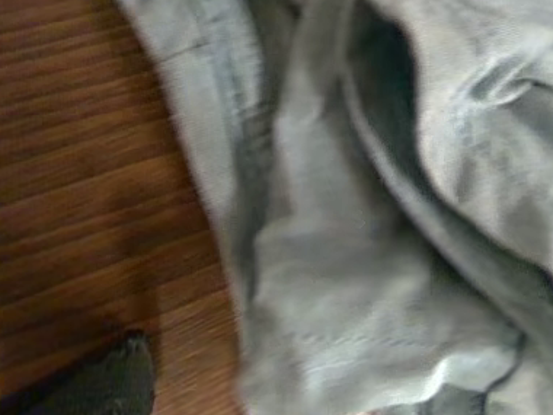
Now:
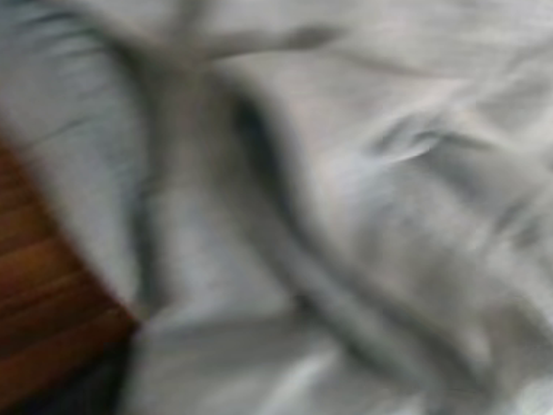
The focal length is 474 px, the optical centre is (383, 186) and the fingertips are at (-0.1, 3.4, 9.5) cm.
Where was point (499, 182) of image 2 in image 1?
out of view
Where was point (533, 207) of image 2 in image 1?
out of view
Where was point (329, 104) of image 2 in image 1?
[445, 38]
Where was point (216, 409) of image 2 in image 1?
[329, 309]
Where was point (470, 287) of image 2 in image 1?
[552, 227]
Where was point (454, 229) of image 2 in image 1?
[540, 172]
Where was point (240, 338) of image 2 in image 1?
[346, 252]
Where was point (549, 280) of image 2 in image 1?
out of view
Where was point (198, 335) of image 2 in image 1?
[307, 245]
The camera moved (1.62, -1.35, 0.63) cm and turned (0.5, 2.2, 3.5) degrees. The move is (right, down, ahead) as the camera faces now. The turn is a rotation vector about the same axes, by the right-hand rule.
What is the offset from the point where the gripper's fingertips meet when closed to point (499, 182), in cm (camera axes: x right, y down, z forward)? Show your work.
Match in image 1: out of view, so can't triangulate
Depth by eye: about 10.5 cm
Right of the camera = (x - centre x) * depth / focal length = (499 - 383) * 10.5 / 474 = 2.6 cm
Down from the camera = (y - centre y) * depth / focal length = (182 - 186) * 10.5 / 474 = -0.1 cm
From the fingertips = (right, down, depth) - fingertips = (2.6, -0.1, 10.5) - (-0.1, 3.4, 9.5) = (2.7, -3.5, 1.0) cm
Would the fingertips close on that exact spot? no
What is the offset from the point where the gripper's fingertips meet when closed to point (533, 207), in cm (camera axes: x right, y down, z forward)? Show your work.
Match in image 1: out of view, so can't triangulate
Depth by eye: about 10.6 cm
Right of the camera = (x - centre x) * depth / focal length = (533 - 383) * 10.6 / 474 = 3.4 cm
Down from the camera = (y - centre y) * depth / focal length = (207 - 186) * 10.6 / 474 = 0.5 cm
From the fingertips = (right, down, depth) - fingertips = (3.4, 0.5, 10.6) - (-0.1, 3.4, 9.5) = (3.5, -2.9, 1.1) cm
Would the fingertips close on that exact spot? no
